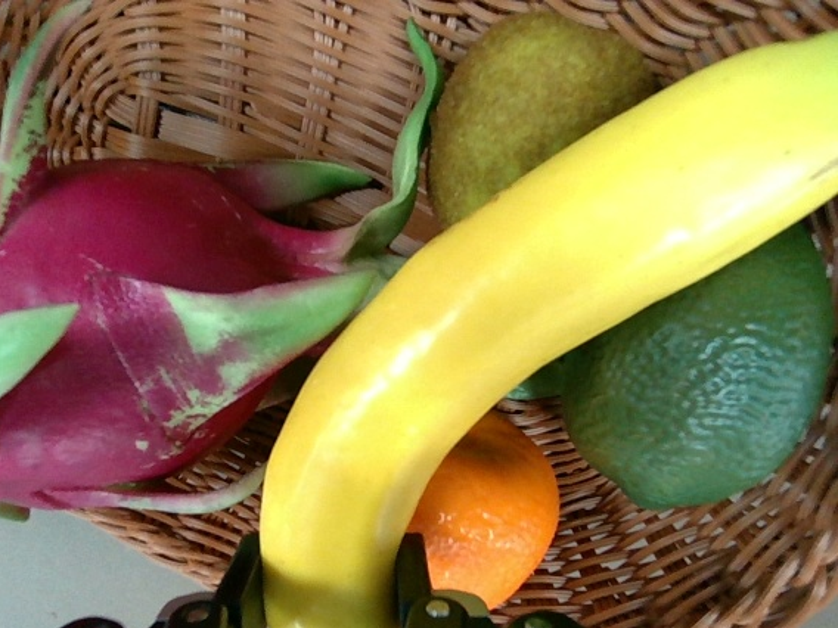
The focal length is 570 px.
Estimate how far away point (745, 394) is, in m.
0.13
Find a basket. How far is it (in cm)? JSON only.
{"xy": [191, 75], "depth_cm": 20.2}
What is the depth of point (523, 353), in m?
0.12
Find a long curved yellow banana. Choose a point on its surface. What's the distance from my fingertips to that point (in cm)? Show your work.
Where the fingertips would meet: pixel (332, 563), depth ≈ 16.4 cm
Long curved yellow banana: pixel (514, 295), depth ≈ 11.4 cm
Forward = object depth − fingertip depth = 11.4 − 16.4 = -5.0 cm
Right of the fingertips ≈ 4.0 cm
Down from the fingertips ≈ -7.2 cm
Total distance = √(forward² + right² + down²) = √((-5.0)² + 4.0² + (-7.2)²) = 9.6 cm
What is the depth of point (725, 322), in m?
0.13
